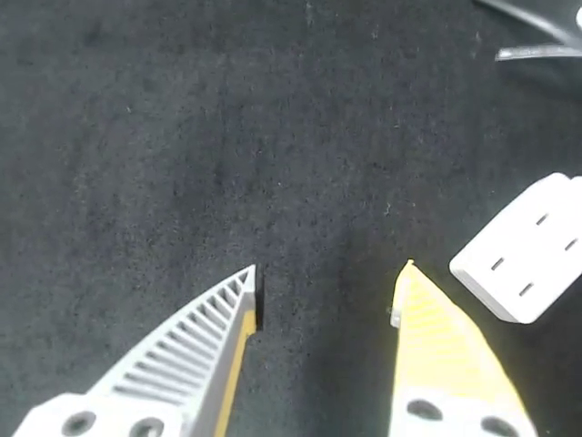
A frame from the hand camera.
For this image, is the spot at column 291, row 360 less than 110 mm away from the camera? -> No
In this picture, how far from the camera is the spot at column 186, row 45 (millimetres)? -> Roughly 188 mm.
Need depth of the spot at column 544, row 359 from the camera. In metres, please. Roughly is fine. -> Around 0.15 m.
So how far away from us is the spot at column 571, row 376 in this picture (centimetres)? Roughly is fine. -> About 15 cm.
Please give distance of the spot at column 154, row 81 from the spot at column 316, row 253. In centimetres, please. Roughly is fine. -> Approximately 11 cm.
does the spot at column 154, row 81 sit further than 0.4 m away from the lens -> No
